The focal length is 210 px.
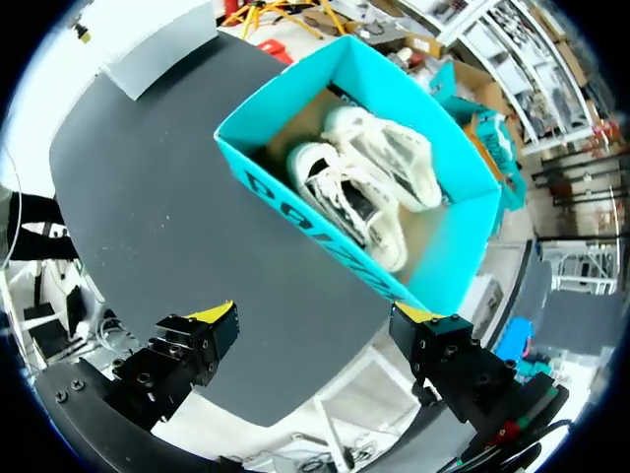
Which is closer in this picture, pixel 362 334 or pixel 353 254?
pixel 353 254

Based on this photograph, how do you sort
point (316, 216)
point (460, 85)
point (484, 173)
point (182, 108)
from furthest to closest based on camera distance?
point (460, 85)
point (182, 108)
point (484, 173)
point (316, 216)

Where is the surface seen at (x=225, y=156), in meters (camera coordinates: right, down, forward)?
(-0.111, -0.096, 0.229)

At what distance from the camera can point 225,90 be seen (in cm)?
33.6

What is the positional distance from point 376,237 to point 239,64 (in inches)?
19.33

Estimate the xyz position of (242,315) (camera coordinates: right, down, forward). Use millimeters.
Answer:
(-129, 146, 333)

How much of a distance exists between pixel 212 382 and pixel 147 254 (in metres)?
0.289

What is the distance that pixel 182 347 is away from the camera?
0.060 m

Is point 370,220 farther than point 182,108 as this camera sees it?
No

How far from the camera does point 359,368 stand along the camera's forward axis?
115.4 centimetres

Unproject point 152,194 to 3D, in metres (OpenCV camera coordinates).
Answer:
(-0.312, -0.074, 0.303)

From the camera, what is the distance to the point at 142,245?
29.5cm

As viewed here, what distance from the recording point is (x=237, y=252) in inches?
13.23

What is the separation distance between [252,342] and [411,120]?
1.653ft

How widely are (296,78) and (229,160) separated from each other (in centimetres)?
15.4

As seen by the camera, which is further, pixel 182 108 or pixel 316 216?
pixel 182 108

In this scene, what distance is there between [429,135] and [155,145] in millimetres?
541

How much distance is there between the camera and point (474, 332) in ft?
2.835

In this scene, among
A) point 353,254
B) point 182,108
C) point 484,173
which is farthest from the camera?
point 182,108

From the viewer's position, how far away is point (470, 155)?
28.1cm

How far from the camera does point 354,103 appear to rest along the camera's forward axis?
14.31 inches

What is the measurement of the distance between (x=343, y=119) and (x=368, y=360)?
4.525 ft

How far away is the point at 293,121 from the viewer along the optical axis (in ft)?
1.163
